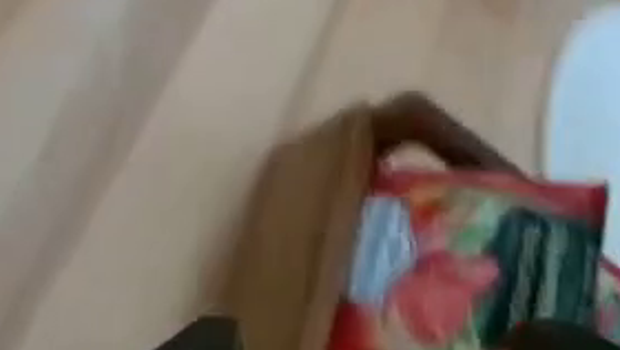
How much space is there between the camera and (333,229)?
18.3cm

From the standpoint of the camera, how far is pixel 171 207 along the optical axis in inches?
8.42

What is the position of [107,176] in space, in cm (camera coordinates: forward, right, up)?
(20.4, -5.8, -0.1)

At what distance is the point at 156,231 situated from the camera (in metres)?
0.208

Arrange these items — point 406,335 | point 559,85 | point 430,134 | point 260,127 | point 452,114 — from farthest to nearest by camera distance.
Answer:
point 559,85, point 452,114, point 260,127, point 430,134, point 406,335

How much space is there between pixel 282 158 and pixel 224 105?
2.6 centimetres

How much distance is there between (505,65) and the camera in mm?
349

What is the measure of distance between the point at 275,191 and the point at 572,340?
14.6cm

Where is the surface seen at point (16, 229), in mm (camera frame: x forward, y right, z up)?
(184, -76, -14)

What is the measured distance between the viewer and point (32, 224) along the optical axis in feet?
0.614

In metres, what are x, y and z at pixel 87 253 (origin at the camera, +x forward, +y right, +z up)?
(0.194, -0.061, -0.022)

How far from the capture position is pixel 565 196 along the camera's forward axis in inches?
7.65

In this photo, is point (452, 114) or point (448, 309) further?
point (452, 114)

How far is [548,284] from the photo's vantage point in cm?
18.2

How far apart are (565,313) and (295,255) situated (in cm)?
7.1

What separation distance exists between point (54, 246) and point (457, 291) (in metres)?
0.106

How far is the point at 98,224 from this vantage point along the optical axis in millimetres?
198

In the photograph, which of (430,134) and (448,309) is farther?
(430,134)

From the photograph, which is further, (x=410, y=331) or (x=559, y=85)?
(x=559, y=85)

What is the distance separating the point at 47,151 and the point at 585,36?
0.314 meters

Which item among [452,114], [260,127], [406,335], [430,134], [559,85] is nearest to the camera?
[406,335]

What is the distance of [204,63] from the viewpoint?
0.778 ft

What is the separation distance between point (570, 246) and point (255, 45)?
12.7cm
